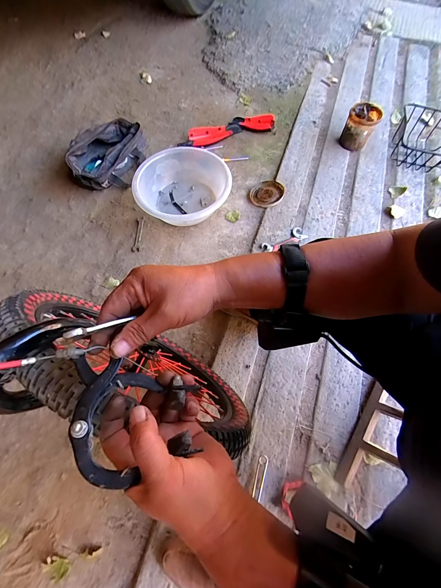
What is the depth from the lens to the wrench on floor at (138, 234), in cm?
97.7
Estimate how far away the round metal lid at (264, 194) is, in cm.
104.1
